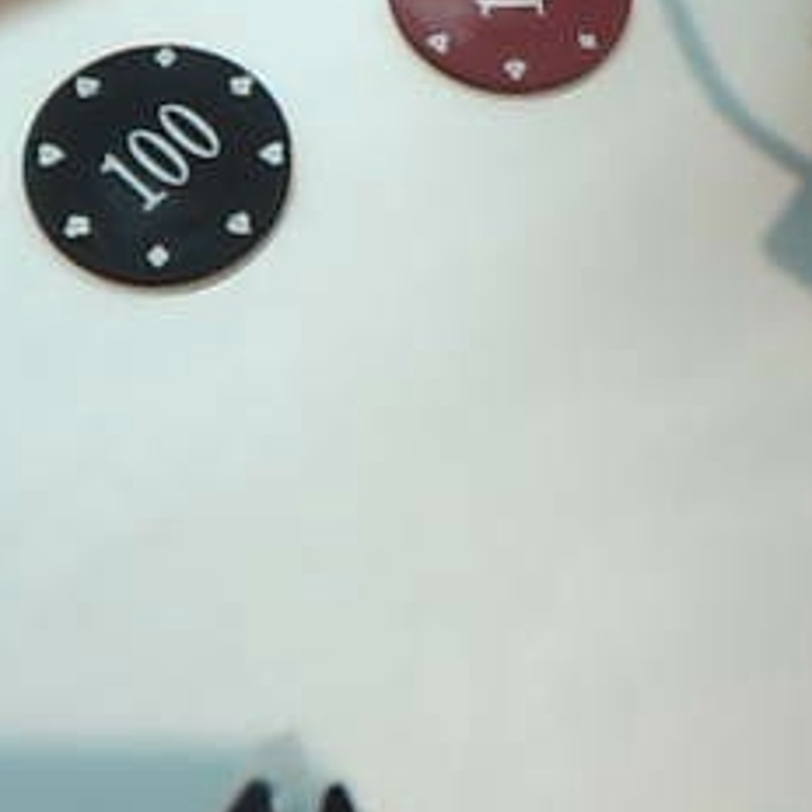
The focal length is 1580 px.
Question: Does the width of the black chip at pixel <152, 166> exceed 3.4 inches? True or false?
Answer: false

